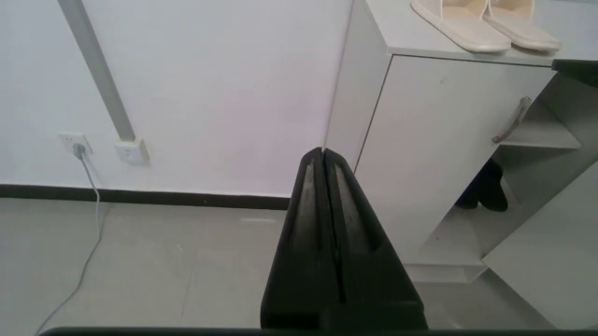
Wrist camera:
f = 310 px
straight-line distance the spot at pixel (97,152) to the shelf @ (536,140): 49 inches
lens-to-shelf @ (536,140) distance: 27 inches
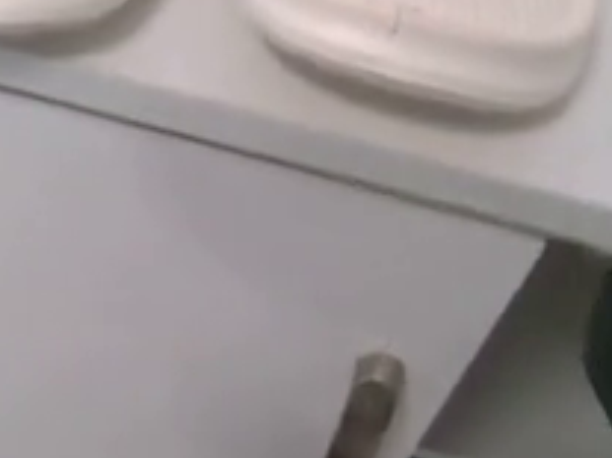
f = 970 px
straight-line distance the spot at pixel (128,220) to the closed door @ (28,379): 4 inches
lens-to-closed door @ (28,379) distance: 11 inches
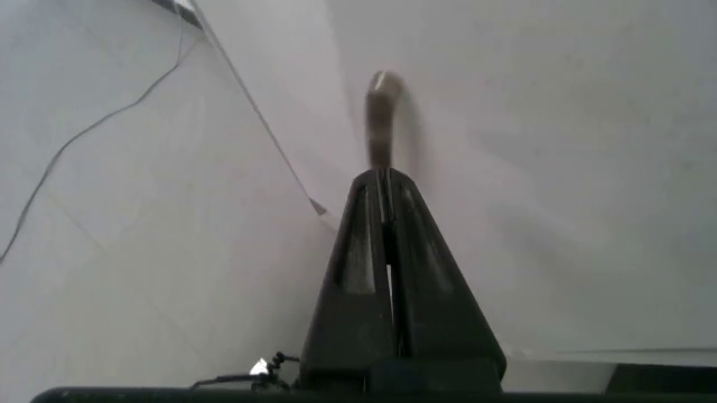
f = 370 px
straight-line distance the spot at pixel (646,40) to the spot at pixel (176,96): 52 inches
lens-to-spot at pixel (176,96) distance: 48 inches
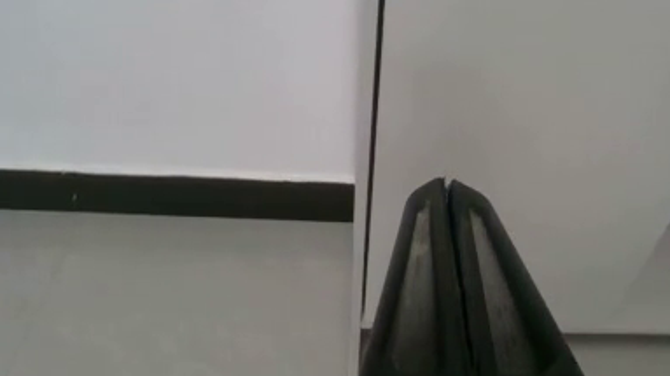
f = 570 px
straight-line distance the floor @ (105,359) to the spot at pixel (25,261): 8 inches
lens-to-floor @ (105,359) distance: 29 inches
